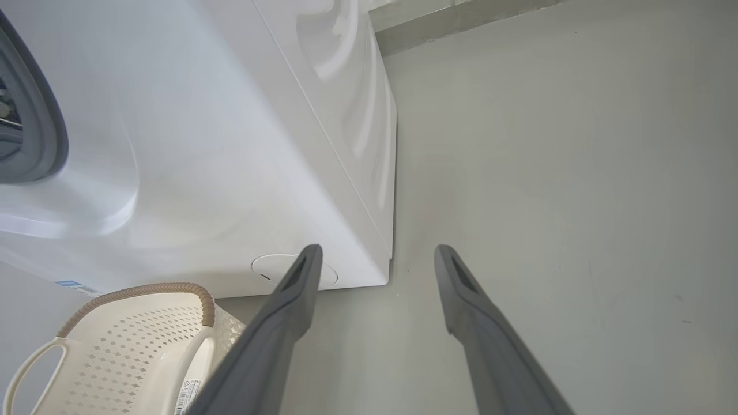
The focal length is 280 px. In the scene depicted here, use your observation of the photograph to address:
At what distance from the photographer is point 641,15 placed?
52.2 centimetres

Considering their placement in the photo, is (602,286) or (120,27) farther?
(602,286)

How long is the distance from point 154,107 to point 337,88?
0.516 ft

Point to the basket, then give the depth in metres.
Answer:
(132, 351), 0.408 metres

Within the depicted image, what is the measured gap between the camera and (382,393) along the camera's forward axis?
299 mm

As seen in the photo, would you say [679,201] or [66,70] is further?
[679,201]

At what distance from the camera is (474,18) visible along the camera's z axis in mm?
684

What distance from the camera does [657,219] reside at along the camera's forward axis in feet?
0.996

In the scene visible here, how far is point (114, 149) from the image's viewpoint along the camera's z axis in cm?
21.1

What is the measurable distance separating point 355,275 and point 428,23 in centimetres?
67.7

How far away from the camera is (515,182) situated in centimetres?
40.1

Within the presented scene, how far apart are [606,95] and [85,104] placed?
2.088 ft

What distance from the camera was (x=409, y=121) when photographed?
0.570 meters

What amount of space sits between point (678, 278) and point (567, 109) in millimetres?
292

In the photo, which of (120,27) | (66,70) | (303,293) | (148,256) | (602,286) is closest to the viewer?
(303,293)

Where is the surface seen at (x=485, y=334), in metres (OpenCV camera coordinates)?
(0.029, 0.032, 0.068)

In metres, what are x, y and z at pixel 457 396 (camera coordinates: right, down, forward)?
(0.087, 0.190, 0.273)

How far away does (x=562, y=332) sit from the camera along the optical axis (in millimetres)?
274
